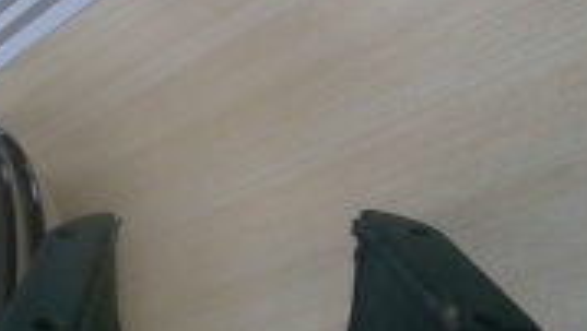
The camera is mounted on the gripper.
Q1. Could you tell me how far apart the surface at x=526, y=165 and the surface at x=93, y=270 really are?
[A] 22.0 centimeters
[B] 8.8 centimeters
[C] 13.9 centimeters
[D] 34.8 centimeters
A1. B

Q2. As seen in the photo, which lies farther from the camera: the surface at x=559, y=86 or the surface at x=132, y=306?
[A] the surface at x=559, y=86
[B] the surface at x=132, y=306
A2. B

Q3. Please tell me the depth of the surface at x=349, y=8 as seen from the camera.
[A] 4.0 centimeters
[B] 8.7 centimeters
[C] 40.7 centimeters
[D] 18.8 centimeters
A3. D

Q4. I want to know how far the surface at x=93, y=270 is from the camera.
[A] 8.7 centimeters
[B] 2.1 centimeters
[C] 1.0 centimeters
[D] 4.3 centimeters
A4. A

